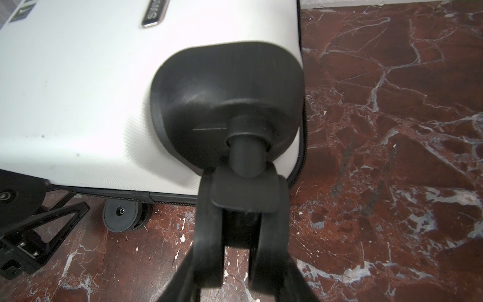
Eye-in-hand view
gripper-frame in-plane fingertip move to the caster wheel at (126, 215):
left 16.4 cm, down 11.0 cm
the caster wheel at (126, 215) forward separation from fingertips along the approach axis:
13.2 cm
